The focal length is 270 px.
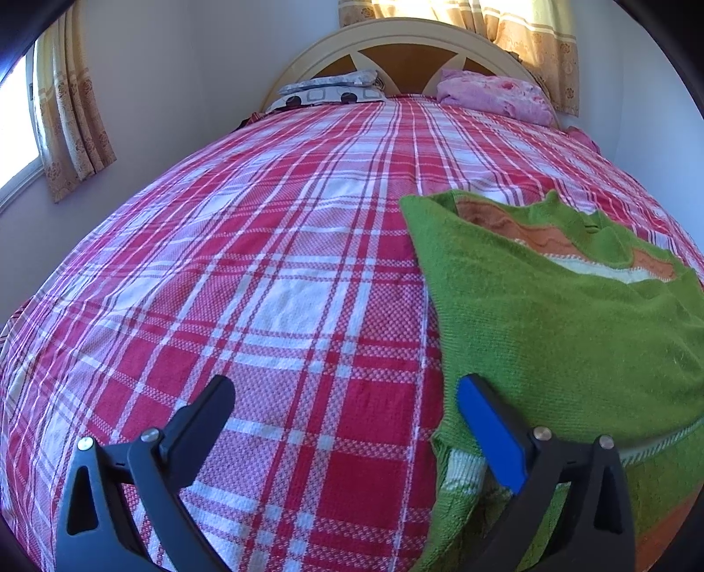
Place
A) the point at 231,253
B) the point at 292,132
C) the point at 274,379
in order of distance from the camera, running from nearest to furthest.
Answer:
the point at 274,379 → the point at 231,253 → the point at 292,132

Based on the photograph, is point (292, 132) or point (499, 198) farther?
point (292, 132)

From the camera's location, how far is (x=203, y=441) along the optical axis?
74 millimetres

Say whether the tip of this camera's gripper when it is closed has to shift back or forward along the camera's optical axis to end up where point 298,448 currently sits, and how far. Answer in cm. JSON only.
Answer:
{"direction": "back", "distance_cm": 2.6}

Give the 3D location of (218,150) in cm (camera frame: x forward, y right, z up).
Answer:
(58.9, -34.0, 40.4)

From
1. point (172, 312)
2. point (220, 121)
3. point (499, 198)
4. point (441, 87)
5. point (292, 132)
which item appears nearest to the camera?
point (172, 312)

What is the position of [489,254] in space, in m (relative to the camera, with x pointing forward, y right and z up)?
(0.142, 0.087, 0.027)

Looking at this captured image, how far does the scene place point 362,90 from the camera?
102.3 centimetres

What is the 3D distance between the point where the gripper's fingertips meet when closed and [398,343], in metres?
0.033

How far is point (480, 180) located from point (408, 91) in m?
1.432

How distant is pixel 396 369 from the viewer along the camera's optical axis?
12.9 cm

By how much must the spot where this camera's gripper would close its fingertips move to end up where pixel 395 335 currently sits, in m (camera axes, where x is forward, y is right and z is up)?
(0.013, 0.028, 0.015)

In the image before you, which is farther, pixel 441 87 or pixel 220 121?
pixel 220 121

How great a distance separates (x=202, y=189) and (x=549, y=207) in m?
0.463

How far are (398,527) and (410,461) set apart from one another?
0.100 feet

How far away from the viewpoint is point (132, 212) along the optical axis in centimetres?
36.9

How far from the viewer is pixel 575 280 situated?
0.431ft

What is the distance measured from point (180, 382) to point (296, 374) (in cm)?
7.2

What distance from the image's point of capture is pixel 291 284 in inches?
7.01

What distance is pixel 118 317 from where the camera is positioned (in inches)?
6.81

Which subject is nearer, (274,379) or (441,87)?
(274,379)

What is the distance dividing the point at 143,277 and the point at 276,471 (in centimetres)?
22.4

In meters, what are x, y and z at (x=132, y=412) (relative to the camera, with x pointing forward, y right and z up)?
(0.115, -0.129, -0.068)

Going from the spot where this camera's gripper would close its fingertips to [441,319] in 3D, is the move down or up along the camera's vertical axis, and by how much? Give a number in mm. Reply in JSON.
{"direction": "up", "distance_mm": 25}

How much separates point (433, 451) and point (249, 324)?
0.407ft

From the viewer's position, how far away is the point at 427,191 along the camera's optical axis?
10.01 inches

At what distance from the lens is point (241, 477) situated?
0.094 m
